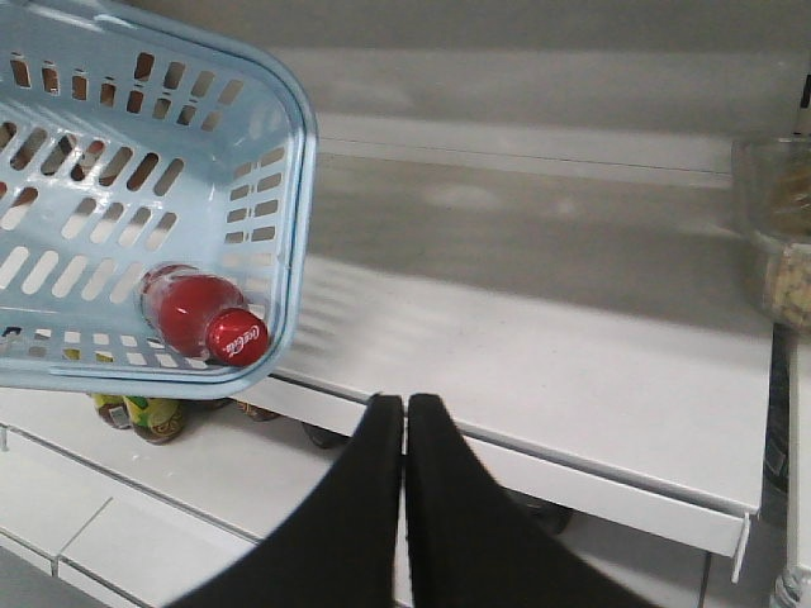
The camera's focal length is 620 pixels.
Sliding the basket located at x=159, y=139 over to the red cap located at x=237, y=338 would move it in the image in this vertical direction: down.
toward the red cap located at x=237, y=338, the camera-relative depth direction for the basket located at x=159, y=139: closer
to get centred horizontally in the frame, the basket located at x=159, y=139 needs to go right.
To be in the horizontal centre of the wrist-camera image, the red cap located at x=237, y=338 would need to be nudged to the right.
